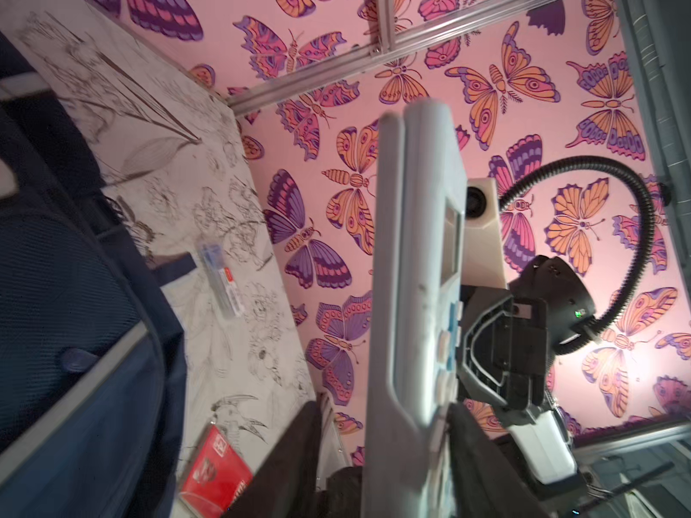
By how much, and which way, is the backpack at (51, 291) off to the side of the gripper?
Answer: Estimate: 20.5 cm left.
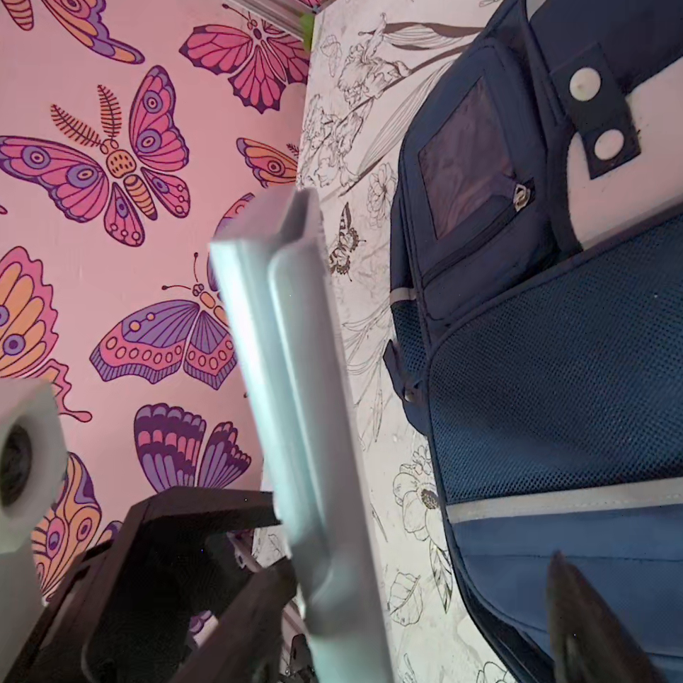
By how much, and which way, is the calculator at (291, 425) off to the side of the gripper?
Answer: Estimate: 2.3 cm left.
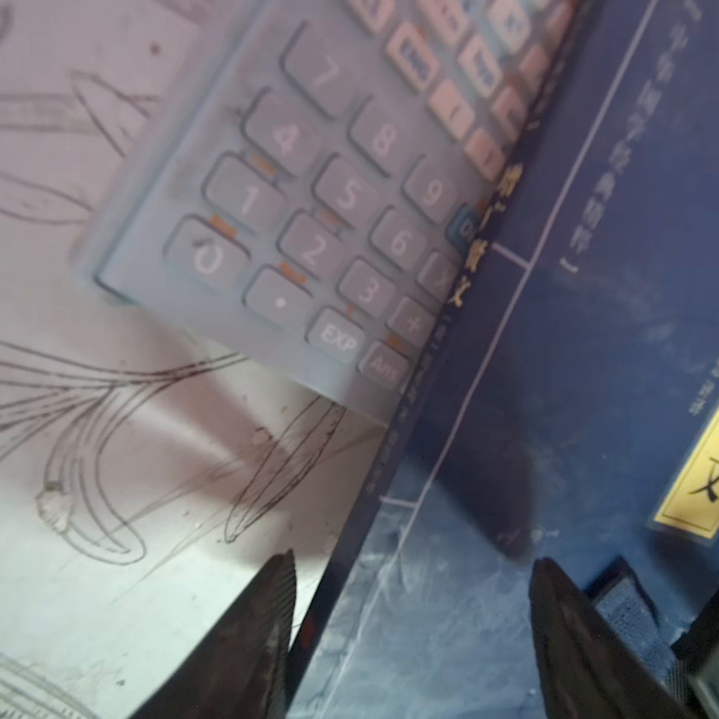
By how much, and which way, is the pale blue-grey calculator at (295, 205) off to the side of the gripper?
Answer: Estimate: 2.0 cm left.
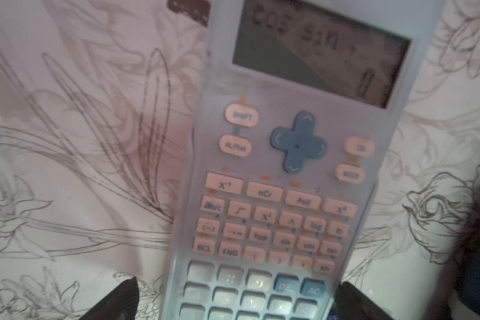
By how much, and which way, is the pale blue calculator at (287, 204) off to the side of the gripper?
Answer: Estimate: 1.9 cm right.
